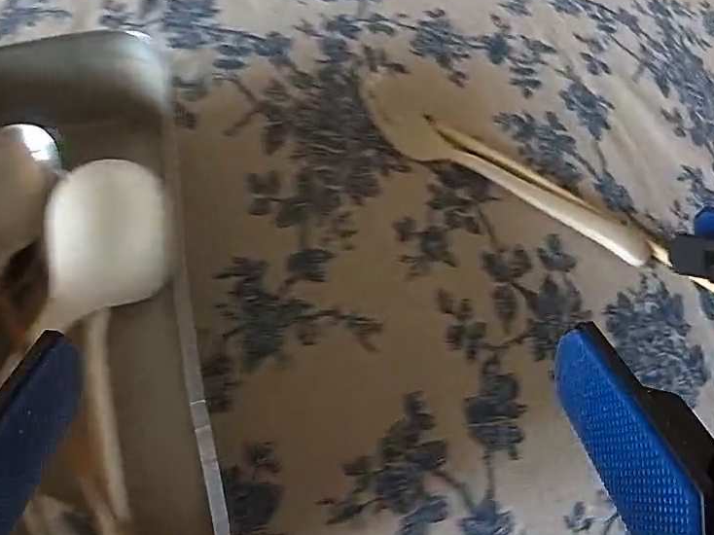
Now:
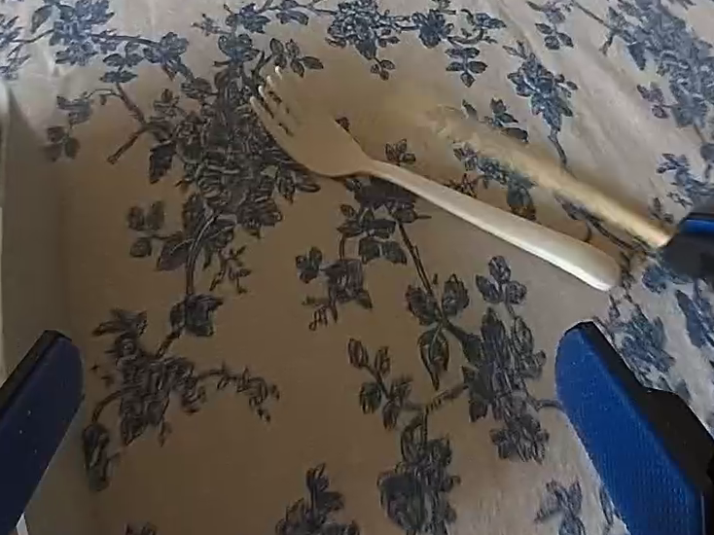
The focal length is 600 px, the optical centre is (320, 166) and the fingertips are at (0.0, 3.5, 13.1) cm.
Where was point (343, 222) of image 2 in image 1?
[430, 198]
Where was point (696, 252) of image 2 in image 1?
[701, 251]
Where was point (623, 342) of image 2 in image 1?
[649, 312]
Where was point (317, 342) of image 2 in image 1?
[412, 292]
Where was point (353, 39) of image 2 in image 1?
[432, 52]
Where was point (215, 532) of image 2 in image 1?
[326, 447]
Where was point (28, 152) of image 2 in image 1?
[175, 115]
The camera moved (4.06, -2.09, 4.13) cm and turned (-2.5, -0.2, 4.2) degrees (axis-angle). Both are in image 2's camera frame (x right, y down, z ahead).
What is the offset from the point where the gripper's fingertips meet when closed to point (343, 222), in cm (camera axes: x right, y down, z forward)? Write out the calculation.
Match in image 1: (430, 198)
Lens distortion: small
With the camera's turn undone = (430, 198) rotated by (2.5, 0.2, -4.2) degrees = (433, 164)
Disparity in x = 433 - 343 = 90 px
Pixels from centre = 433 - 320 = 113 px
Depth = (focal length * move right - pixels from centre * move ahead) / disparity = (600 * 4.06 - 113 * 4.13) / 90 = (2436 - 466.69) / 90 = 1969.31 / 90 = 21.9 cm
Right of the camera = (x - centre x) * depth / focal length = (343 - 320) * 21.9 / 600 = 0.8 cm
Down from the camera = (y - centre y) * depth / focal length = (222 - 166) * 21.9 / 600 = 2.0 cm
Offset = (right, down, depth) - fingertips = (0.8, 2.0, 21.9) - (0.0, 3.5, 13.1) = (0.8, -1.5, 8.8) cm
Would closing now pinch that exact spot? no
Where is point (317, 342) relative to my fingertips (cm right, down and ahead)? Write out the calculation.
Match in image 1: (412, 292)
Lens distortion: small
With the camera's turn undone = (412, 292) rotated by (2.5, 0.2, -4.2) degrees = (421, 258)
Disparity in x = 421 - 317 = 104 px
Pixels from centre = 421 - 320 = 101 px
Depth = (focal length * move right - pixels from centre * move ahead) / disparity = (600 * 4.06 - 101 * 4.13) / 104 = (2436 - 417.13) / 104 = 2018.87 / 104 = 19.4 cm
Right of the camera ~ -0.1 cm
Down from the camera ~ 5.9 cm
Offset = (right, down, depth) - fingertips = (-0.1, 5.9, 19.4) - (0.0, 3.5, 13.1) = (-0.1, 2.4, 6.3) cm
Would closing now pinch that exact spot? no
